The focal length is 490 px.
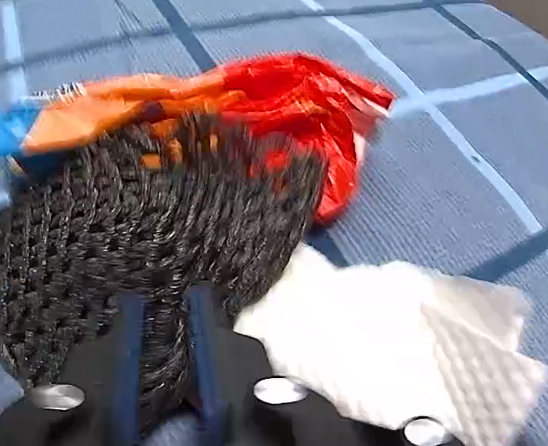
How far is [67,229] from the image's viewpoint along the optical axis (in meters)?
0.15

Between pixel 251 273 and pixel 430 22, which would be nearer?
pixel 251 273

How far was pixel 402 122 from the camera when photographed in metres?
0.25

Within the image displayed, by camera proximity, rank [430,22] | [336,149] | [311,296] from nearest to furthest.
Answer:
1. [311,296]
2. [336,149]
3. [430,22]

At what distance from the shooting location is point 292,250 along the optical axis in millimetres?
159

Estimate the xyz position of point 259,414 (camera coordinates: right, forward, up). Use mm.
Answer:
(-1, 79, -32)

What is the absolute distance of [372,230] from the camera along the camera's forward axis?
20.7cm

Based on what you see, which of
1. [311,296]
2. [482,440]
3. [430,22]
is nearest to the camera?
[482,440]

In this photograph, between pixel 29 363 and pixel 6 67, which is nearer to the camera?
pixel 29 363

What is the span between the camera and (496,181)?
0.23 metres

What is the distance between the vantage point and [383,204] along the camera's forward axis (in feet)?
0.71

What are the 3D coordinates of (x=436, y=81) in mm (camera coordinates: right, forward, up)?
(103, 283, 82)

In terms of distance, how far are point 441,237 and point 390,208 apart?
0.03m

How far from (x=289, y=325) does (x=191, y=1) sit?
25.6cm

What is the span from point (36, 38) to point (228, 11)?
12.8cm

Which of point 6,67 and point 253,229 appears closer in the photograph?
point 253,229

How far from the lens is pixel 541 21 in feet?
3.89

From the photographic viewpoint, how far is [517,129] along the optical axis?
0.865 feet

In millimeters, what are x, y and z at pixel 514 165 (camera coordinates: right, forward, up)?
(132, 244, 27)

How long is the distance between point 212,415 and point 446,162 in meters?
0.20

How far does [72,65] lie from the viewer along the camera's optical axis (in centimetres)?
25.3

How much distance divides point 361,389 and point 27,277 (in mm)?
105

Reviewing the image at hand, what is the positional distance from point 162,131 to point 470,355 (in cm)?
13.4
